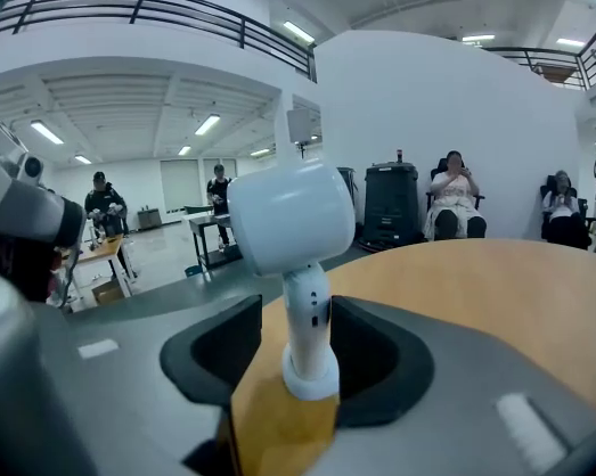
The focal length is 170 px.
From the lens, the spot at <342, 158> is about 2.28 m away.
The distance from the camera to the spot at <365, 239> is 1.85 m.
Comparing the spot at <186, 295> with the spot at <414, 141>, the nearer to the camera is the spot at <186, 295>.
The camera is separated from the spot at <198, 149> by 4.38 m.
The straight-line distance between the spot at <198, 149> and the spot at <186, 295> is 4.85 m.
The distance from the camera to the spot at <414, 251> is 0.35 m.
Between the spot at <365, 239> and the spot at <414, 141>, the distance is 1.34 m.
